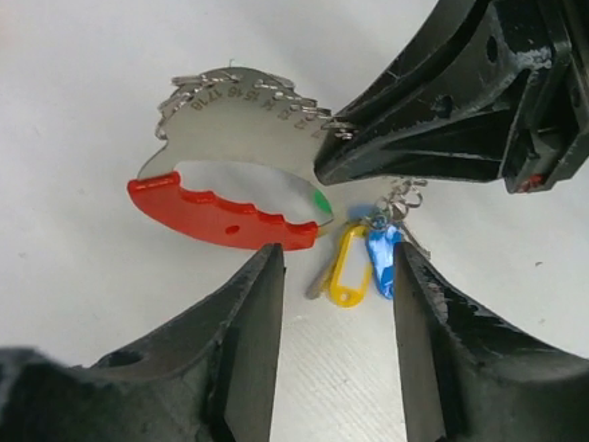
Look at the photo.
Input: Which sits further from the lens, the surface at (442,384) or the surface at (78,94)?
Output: the surface at (78,94)
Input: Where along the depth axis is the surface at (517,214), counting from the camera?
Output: 35.7 cm
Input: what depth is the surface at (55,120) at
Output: 30.7 cm
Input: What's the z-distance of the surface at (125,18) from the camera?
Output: 33.7 cm
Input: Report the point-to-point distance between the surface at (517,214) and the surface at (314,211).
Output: 14.8 cm
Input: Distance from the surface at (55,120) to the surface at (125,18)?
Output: 8.3 cm
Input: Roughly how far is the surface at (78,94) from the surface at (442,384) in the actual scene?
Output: 29.8 cm
